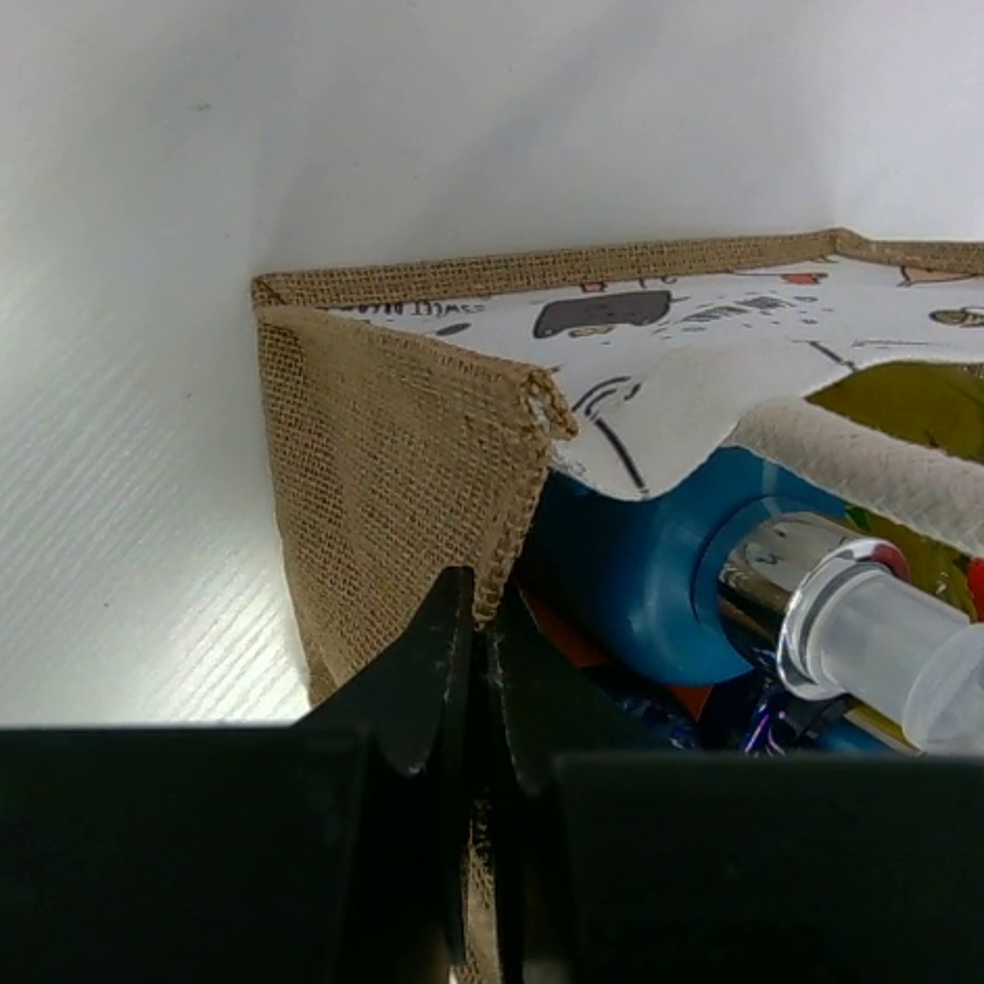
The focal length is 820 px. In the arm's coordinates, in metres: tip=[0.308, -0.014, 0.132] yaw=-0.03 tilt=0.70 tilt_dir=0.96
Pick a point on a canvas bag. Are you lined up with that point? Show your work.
Canvas bag: pixel (410, 441)
Where the gripper would land if lowered straight down: (317, 444)
Error right in the picture ≈ -0.009 m (measured in the arm's xy plane; from this camera angle, the point appears right of the landing spot)
Error up in the picture ≈ 0.027 m
Picture right, in the arm's axes = (cos(yaw), sin(yaw)) = (cos(-0.03), sin(-0.03)) = (1.000, -0.030)
Picture up, in the arm's axes = (-sin(yaw), cos(yaw)) = (0.030, 1.000)
Move = error right × picture right + error up × picture up = -0.009 × (1.000, -0.030) + 0.027 × (0.030, 1.000) = (-0.008, 0.027) m
New position = tip + move = (0.308, -0.014) + (-0.008, 0.027) = (0.300, 0.013) m
Length of the move = √((-0.008)² + 0.027²) = 0.028 m
Lined up (within 0.02 m)? 0.028 ≥ 0.02, so no
